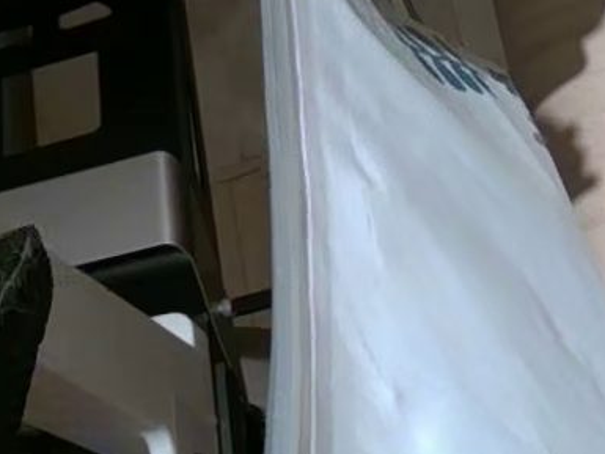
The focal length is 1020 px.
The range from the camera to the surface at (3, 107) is 22.1 inches.
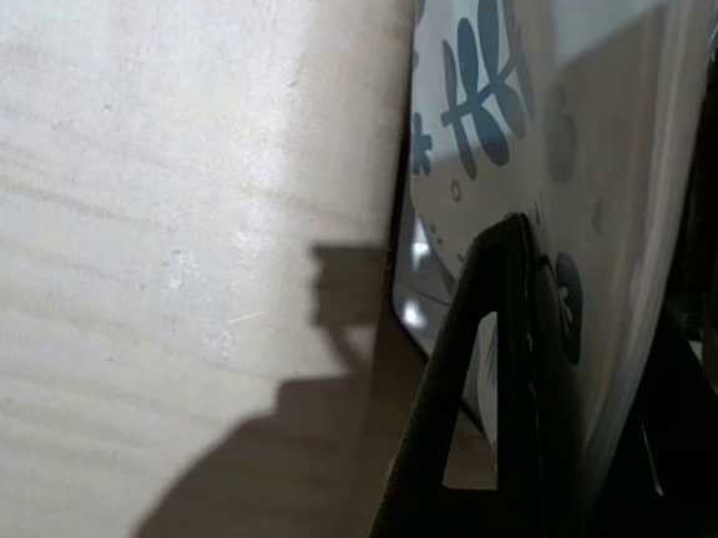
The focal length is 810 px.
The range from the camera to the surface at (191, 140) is 9.8 inches.
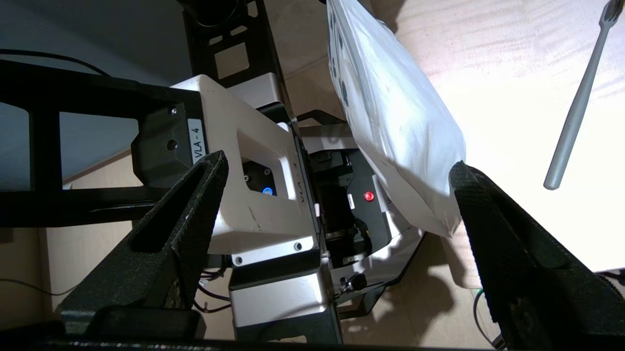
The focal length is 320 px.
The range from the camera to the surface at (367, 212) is 33.4 inches.
